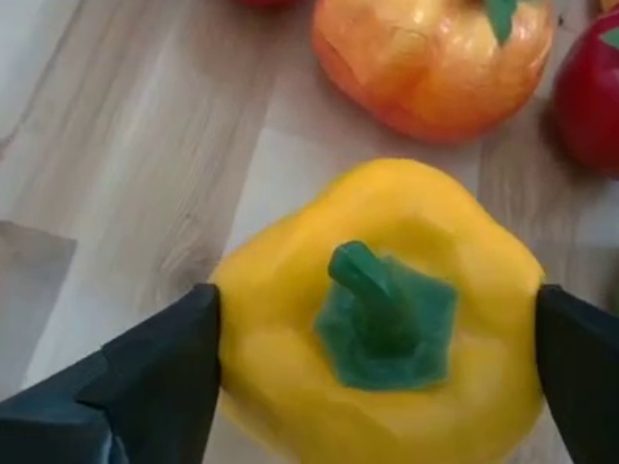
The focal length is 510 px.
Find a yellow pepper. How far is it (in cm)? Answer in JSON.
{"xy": [380, 377], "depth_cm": 9.1}
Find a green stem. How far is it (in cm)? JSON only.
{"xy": [386, 328], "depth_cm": 8.9}
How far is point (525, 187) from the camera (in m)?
0.207
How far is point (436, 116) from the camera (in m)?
0.163
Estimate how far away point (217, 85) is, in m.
0.187
